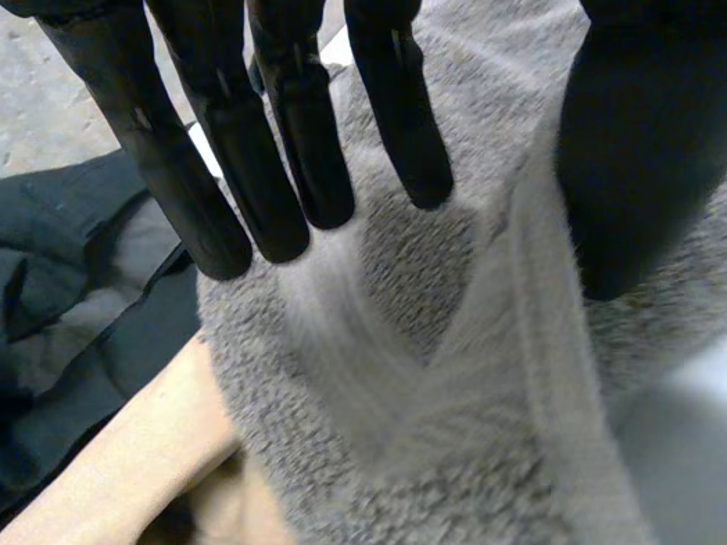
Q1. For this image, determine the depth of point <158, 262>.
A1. It's 11.8 in away.

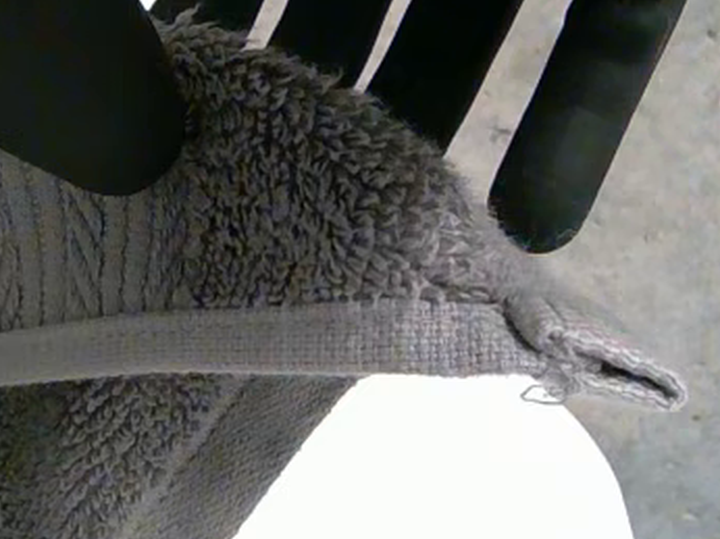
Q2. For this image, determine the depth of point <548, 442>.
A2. It's 21.9 in away.

